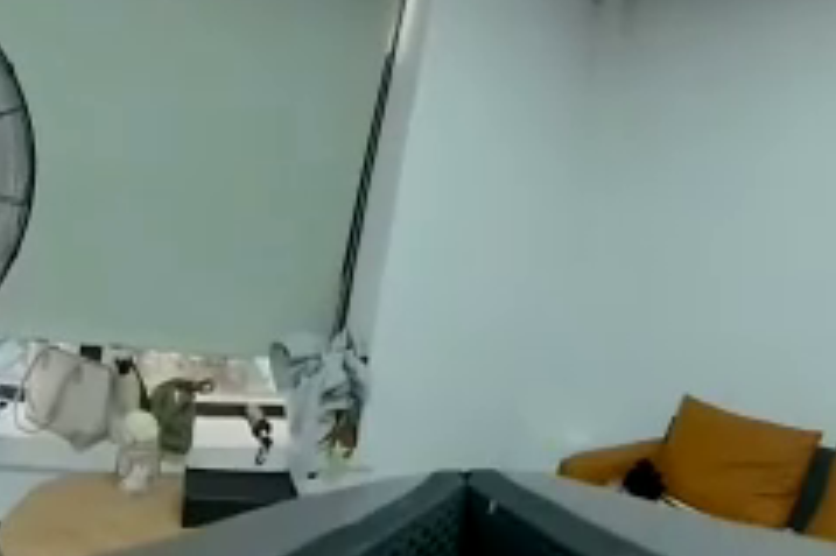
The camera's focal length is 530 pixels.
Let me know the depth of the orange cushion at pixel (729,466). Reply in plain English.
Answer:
Close to 155.4 centimetres.
